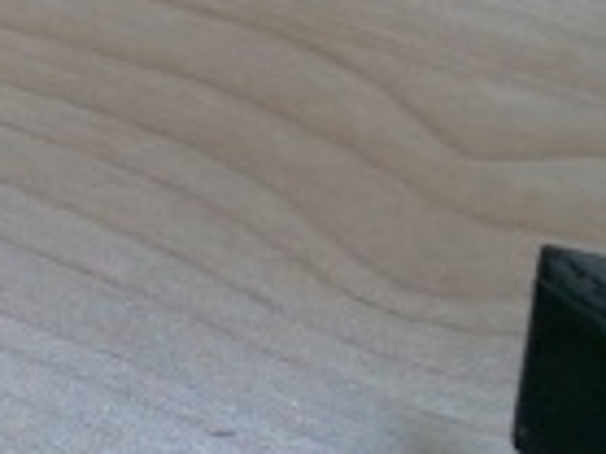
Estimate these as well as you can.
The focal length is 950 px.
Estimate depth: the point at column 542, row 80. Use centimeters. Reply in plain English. Approximately 15.8 centimetres.
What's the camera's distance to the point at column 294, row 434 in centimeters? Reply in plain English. It's about 12.4 centimetres away.
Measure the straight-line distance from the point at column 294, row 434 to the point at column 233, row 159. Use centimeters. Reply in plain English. Straight line: 4.3 centimetres.
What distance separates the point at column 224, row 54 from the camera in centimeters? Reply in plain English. It's 15.3 centimetres away.
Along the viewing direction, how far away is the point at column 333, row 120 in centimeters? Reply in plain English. It's 14.9 centimetres away.
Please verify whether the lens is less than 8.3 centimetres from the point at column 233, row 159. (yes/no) no
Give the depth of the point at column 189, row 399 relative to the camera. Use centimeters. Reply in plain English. About 12.4 centimetres from the camera.
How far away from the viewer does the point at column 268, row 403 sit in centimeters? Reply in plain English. It's about 12.5 centimetres away.
